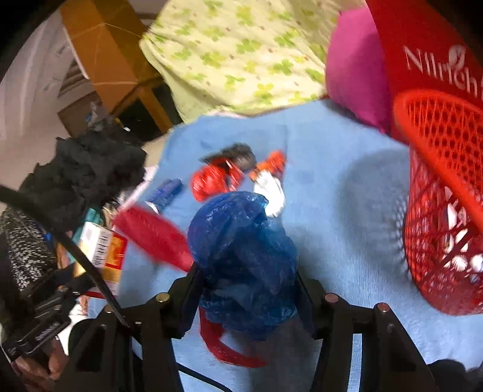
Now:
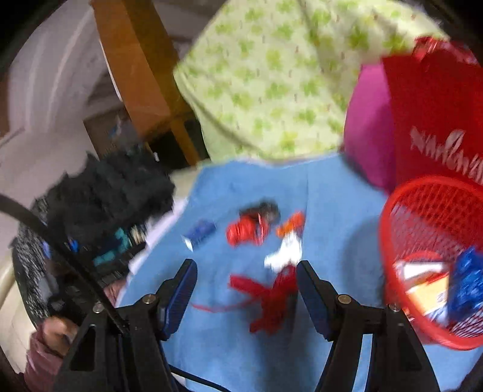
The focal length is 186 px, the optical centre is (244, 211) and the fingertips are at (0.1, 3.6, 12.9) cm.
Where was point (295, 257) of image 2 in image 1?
[275, 199]
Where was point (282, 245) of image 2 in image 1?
[256, 187]
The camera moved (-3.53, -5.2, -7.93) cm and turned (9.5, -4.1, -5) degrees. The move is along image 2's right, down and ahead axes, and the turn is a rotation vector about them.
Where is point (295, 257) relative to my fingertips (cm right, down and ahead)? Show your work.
In image 1: (275, 199)
Lens distortion: too large to triangulate
Depth by eye: about 31.4 cm
Right of the camera: about 9.0 cm
Down from the camera: about 8.2 cm
From the fingertips = (right, down, depth) - fingertips = (9.0, 8.2, 31.4) - (0.1, 3.6, 12.9) = (8.9, 4.6, 18.5) cm
Between the fingers? no
